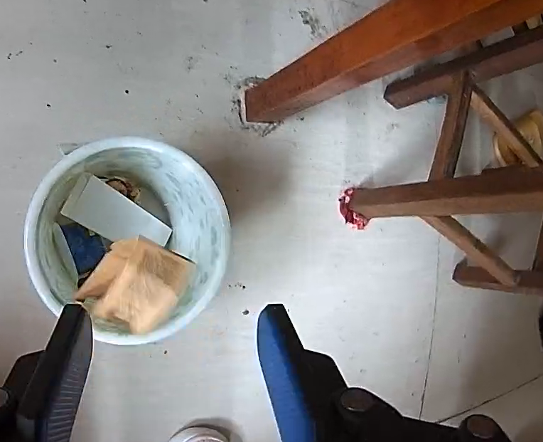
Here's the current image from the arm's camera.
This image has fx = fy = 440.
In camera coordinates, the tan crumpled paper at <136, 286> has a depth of 377 millimeters.
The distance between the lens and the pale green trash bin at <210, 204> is 397 millimeters.
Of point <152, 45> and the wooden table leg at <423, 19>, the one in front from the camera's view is the wooden table leg at <423, 19>.
